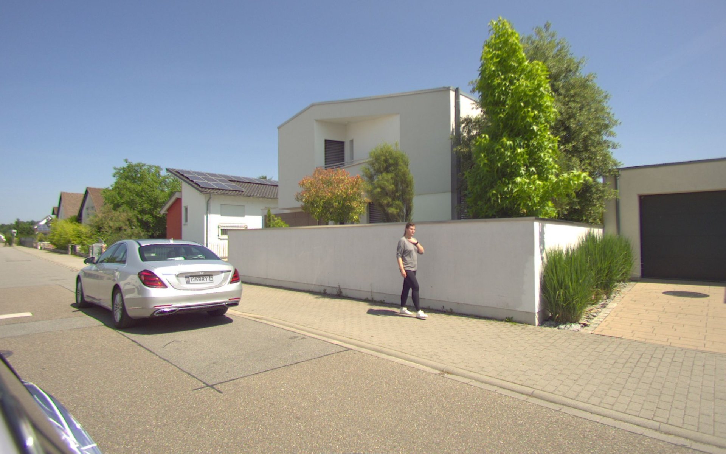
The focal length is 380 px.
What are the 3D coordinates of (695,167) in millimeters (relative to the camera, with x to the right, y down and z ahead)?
(8338, -1401, 9302)

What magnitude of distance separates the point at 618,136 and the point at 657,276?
3.82 metres

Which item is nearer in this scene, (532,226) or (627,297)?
(532,226)

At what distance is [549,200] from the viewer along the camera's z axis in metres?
6.53

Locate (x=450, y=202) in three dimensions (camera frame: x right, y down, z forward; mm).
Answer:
(2972, -718, 12060)

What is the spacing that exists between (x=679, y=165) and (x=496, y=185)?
6067 millimetres

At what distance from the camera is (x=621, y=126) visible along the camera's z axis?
31.5ft

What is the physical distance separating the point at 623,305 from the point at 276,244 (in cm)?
878

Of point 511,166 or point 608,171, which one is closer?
point 511,166

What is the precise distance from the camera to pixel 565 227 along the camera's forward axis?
7.45 meters

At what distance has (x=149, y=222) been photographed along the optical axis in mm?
40507

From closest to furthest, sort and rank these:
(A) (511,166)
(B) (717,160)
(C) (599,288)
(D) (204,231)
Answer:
(C) (599,288)
(A) (511,166)
(B) (717,160)
(D) (204,231)

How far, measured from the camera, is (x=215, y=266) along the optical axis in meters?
6.06

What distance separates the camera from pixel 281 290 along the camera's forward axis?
35.7 feet

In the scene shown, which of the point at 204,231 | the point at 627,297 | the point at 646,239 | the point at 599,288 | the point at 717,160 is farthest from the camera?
the point at 204,231

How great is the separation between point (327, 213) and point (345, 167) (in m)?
5.69

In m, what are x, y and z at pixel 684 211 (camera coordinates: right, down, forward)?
(8.48, -0.35, 9.77)

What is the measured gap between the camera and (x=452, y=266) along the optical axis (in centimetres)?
730

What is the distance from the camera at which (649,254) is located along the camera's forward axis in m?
10.3

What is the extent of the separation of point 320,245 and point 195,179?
64.7 ft

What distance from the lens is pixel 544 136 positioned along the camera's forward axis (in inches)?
265

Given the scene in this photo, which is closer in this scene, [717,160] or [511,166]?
[511,166]

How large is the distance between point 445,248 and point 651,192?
21.6 ft
